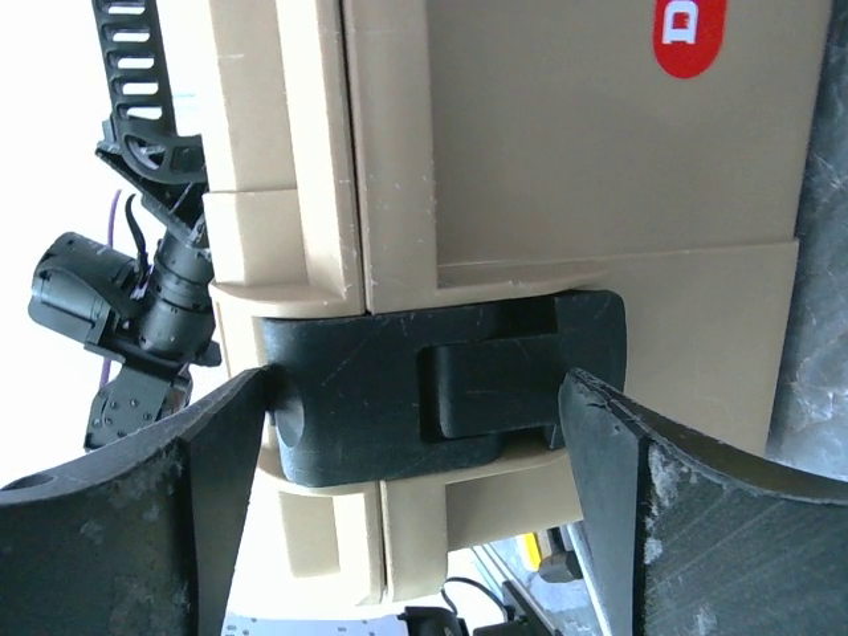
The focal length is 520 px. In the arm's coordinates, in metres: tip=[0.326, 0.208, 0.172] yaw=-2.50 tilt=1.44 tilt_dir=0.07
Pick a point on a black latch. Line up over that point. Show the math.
Black latch: at (444, 390)
Going straight down, the gripper lands at: (614, 365)
Error right in the picture ≈ 0.011 m (measured parallel to the ground, though from here the point appears left of the landing spot)
Error up in the picture ≈ 0.002 m
Picture right, in the arm's axes = (cos(yaw), sin(yaw)) = (cos(-2.50), sin(-2.50)) = (-0.801, -0.598)
Picture up, in the arm's axes = (-sin(yaw), cos(yaw)) = (0.598, -0.801)
Move = error right × picture right + error up × picture up = 0.011 × (-0.801, -0.598) + 0.002 × (0.598, -0.801) = (-0.008, -0.008) m
Target = tip + move = (0.326, 0.208) + (-0.008, -0.008) = (0.318, 0.200) m
Distance to move = √((-0.008)² + (-0.008)²) = 0.011 m
Lined up before moving (within 0.02 m)? 0.011 < 0.02, so yes
